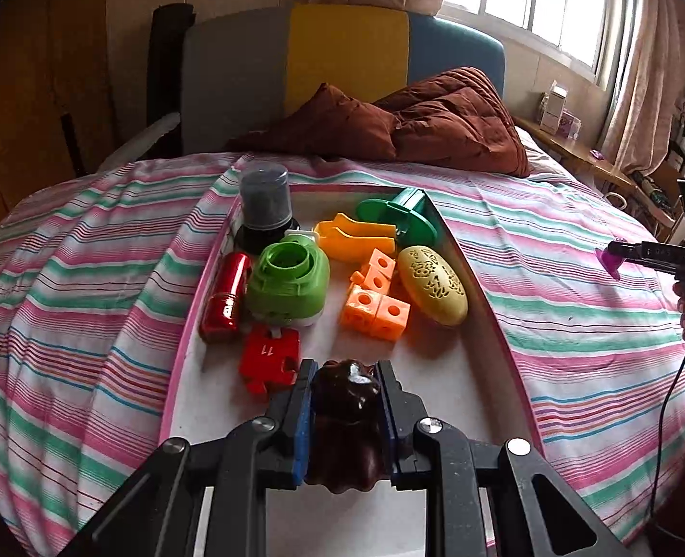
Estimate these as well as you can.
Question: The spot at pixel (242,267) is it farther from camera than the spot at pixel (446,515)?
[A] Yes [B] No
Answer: A

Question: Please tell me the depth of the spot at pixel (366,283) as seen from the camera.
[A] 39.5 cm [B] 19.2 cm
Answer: B

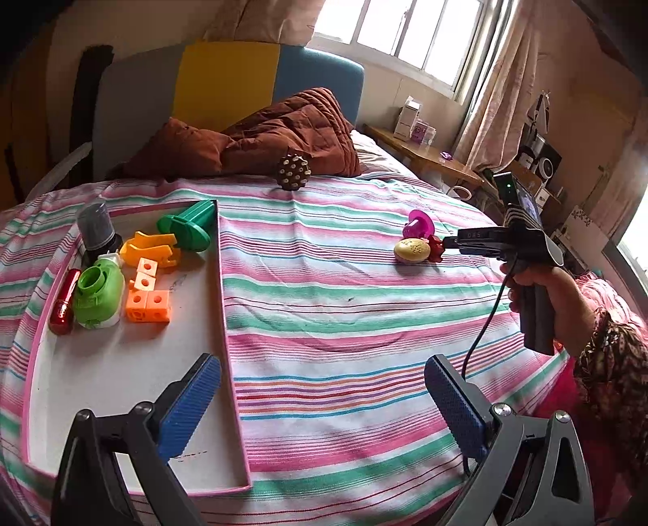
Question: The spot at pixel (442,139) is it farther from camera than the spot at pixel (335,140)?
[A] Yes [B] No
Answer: A

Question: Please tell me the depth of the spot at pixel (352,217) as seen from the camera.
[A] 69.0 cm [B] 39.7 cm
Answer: B

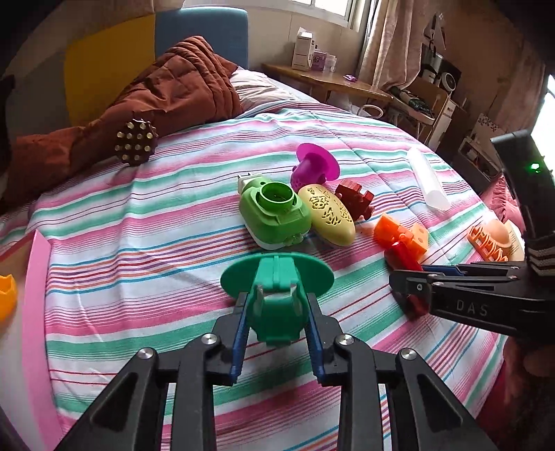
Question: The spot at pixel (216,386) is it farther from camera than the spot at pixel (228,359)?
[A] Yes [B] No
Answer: A

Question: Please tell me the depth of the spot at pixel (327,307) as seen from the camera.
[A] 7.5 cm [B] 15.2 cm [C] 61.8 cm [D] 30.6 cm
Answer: B

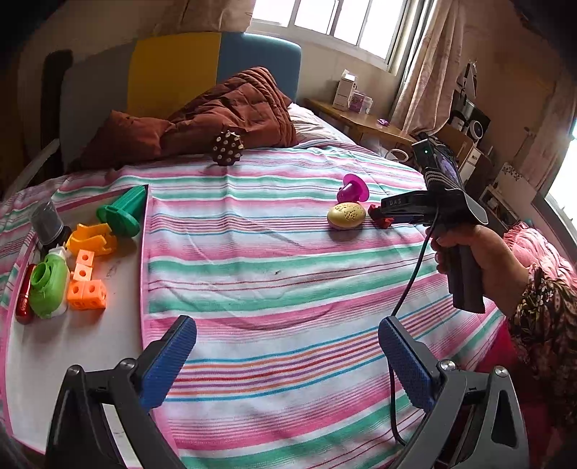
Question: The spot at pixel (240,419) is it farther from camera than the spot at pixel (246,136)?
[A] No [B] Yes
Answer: A

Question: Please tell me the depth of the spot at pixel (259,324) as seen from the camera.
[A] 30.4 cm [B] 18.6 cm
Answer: B

